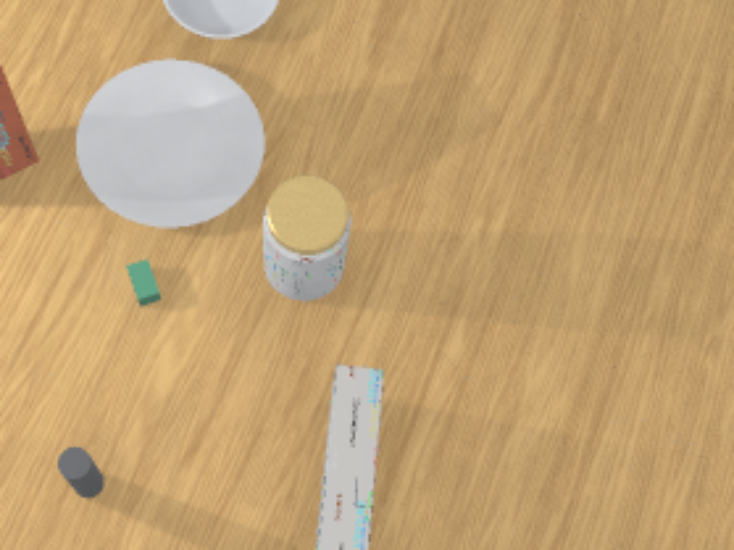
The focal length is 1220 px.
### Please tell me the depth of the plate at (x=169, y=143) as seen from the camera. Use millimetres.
1153

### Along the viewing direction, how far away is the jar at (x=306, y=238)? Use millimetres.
1000

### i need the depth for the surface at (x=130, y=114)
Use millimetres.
1159

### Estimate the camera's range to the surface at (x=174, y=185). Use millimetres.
1138

